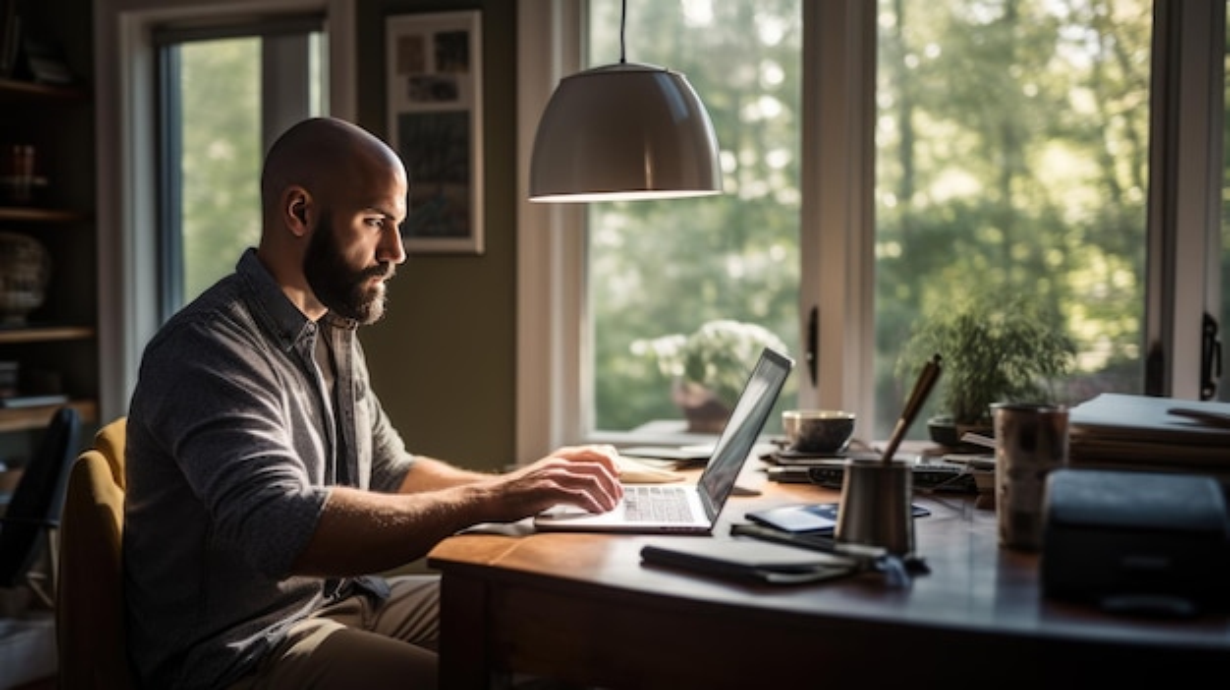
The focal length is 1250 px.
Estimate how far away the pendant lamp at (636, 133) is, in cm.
206.6
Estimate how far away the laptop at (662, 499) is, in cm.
190.5
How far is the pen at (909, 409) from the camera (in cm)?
147.5
